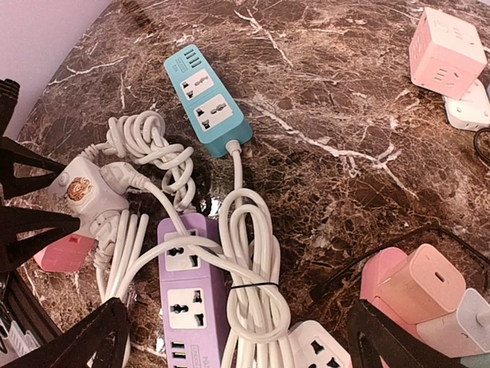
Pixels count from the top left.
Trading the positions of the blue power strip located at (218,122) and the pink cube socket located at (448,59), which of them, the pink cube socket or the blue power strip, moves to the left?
the pink cube socket

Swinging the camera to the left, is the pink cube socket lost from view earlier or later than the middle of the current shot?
earlier

